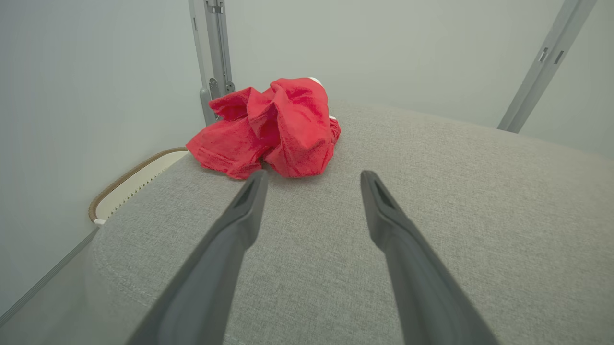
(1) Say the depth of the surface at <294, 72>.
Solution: 78 cm.
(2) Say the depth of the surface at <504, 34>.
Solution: 59 cm.
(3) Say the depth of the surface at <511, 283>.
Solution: 18 cm.
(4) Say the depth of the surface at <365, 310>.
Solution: 16 cm.
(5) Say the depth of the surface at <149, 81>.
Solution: 56 cm.
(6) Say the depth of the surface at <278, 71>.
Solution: 79 cm.
